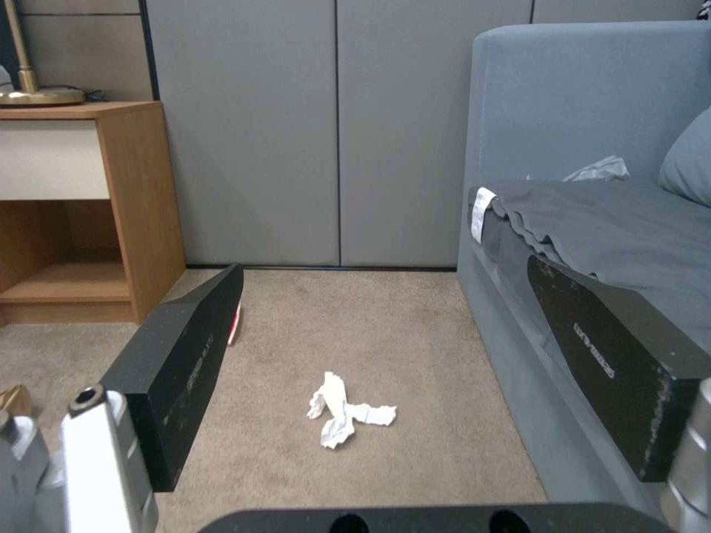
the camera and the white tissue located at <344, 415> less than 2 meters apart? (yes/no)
Yes
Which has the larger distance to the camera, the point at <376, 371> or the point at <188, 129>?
The point at <188, 129>
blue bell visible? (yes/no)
No
